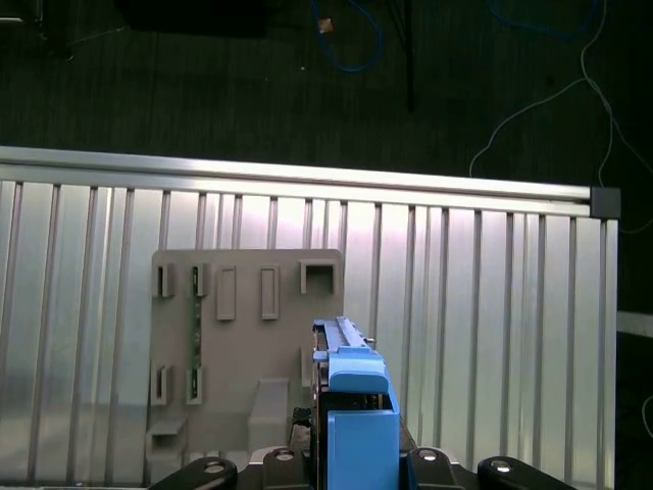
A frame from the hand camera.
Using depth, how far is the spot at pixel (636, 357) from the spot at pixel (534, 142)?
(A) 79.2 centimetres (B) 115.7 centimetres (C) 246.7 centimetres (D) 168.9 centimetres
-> A
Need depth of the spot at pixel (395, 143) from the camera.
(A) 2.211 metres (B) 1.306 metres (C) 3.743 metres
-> B
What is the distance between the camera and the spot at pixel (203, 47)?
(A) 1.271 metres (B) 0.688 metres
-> A
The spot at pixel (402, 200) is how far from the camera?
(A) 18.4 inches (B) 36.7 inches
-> A
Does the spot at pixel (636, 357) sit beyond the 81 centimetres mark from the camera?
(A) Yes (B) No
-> A
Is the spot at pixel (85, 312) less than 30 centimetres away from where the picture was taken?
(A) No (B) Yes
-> A
